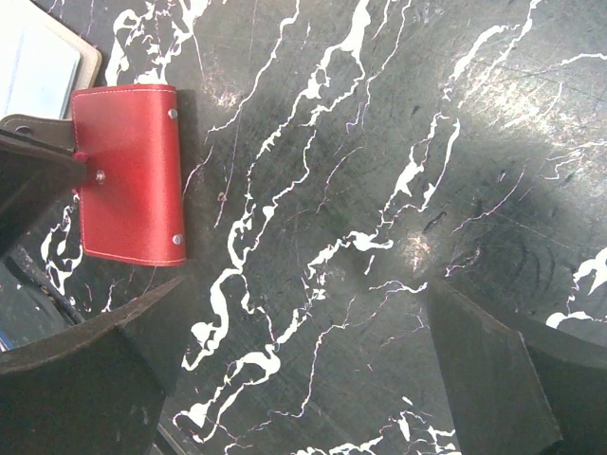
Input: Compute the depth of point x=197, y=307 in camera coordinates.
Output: 0.265 m
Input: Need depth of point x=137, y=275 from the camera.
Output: 0.285 m
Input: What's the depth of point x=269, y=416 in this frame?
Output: 0.253 m
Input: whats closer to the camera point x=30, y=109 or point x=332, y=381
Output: Point x=332, y=381
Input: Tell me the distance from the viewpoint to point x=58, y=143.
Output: 0.251 m
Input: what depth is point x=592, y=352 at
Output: 0.071 m
